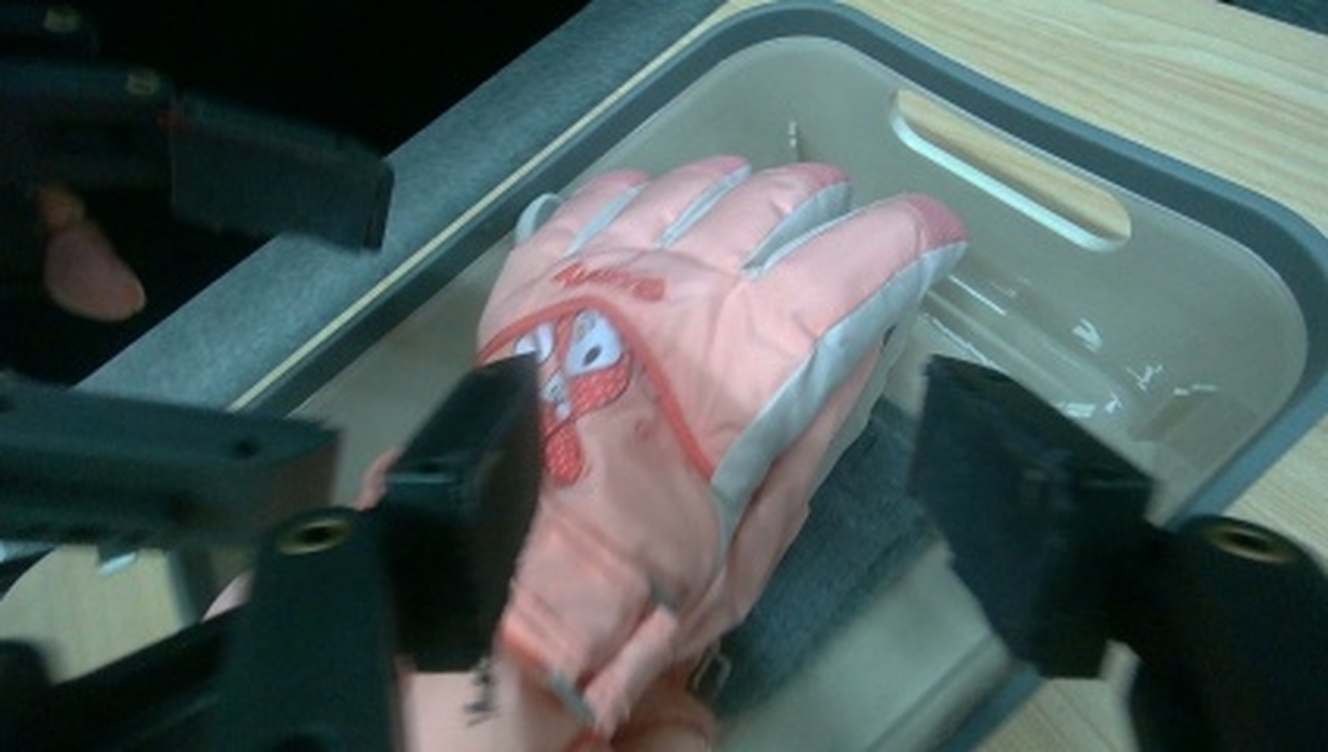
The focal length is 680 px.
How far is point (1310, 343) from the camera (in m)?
0.142
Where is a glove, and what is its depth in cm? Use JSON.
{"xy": [703, 296], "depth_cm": 15.5}
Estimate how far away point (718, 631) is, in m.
0.129
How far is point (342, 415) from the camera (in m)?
0.232
